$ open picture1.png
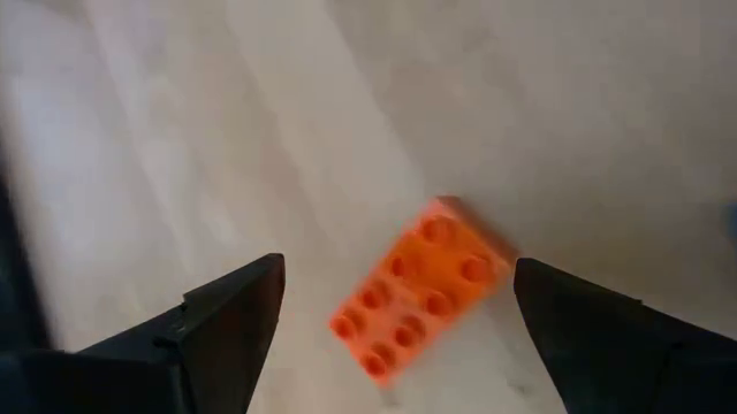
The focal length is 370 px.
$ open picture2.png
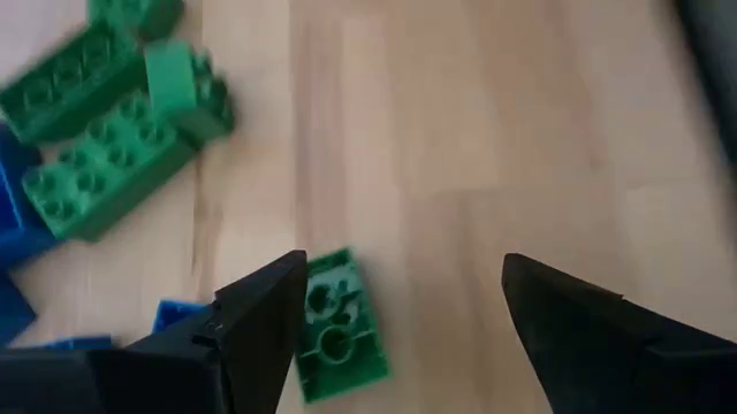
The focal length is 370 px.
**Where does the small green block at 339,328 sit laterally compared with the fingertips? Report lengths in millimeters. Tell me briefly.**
Estimate: 21 mm to the left.

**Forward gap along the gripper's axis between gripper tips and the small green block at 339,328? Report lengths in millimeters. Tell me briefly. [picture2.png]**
13 mm more.

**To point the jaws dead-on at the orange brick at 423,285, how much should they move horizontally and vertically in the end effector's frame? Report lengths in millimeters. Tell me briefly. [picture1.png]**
I'd say 7 mm to the right and 11 mm down.

